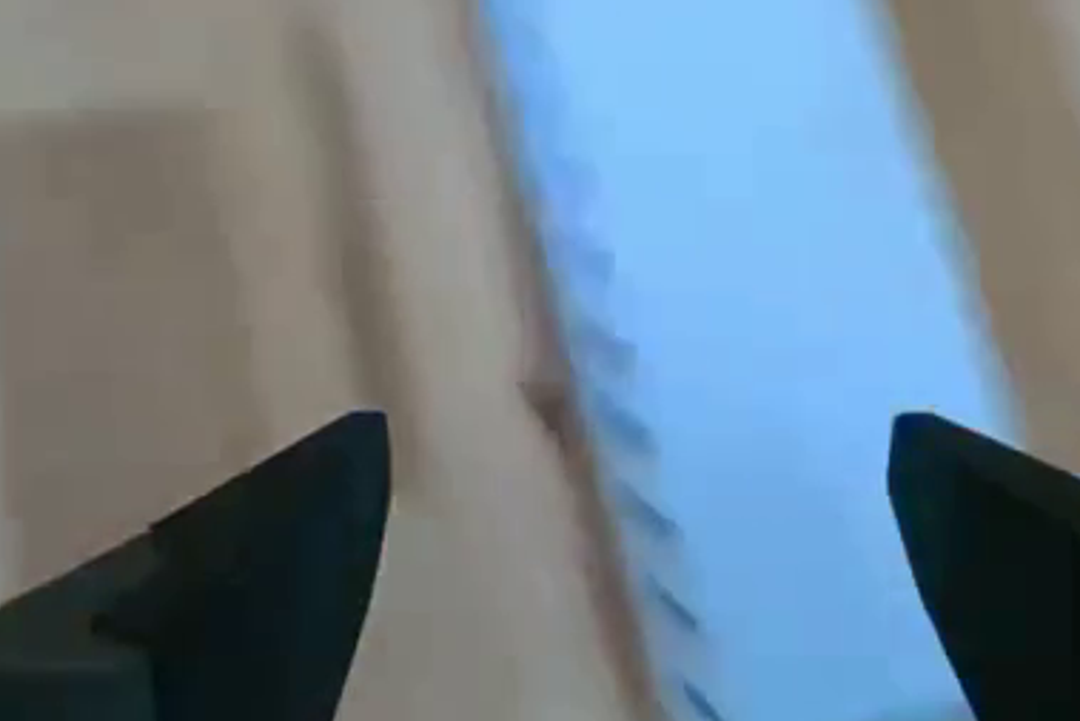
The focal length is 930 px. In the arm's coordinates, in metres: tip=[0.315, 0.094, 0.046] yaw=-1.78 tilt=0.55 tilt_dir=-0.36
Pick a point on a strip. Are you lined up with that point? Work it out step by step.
Strip: at (742, 332)
Going straight down, the gripper lands at: (589, 467)
Error right in the image ≈ 0.026 m
Error up in the image ≈ 0.023 m
Image right, in the arm's axes = (cos(yaw), sin(yaw)) = (cos(-1.78), sin(-1.78)) = (-0.208, -0.978)
Image up, in the arm's axes = (-sin(yaw), cos(yaw)) = (0.978, -0.208)
Move = error right × image right + error up × image up = 0.026 × (-0.208, -0.978) + 0.023 × (0.978, -0.208) = (0.017, -0.030) m
Goal = tip + move = (0.315, 0.094) + (0.017, -0.030) = (0.332, 0.064) m
Distance to move = √(0.017² + (-0.030)²) = 0.034 m
Lined up (within 0.02 m)? 0.034 ≥ 0.02, so no
